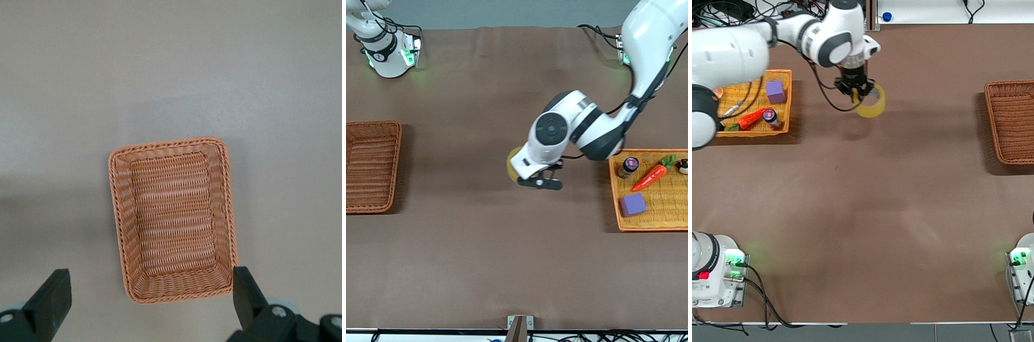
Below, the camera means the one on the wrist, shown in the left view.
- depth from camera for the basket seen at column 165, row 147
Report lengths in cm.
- 56.9 centimetres
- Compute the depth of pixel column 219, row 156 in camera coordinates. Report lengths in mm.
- 563 millimetres
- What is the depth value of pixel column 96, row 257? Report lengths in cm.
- 63.7 centimetres
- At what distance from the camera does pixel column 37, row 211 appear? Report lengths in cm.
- 62.8 centimetres
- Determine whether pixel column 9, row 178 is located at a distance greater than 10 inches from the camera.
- yep
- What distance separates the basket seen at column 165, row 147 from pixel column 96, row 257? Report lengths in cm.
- 30.4 centimetres
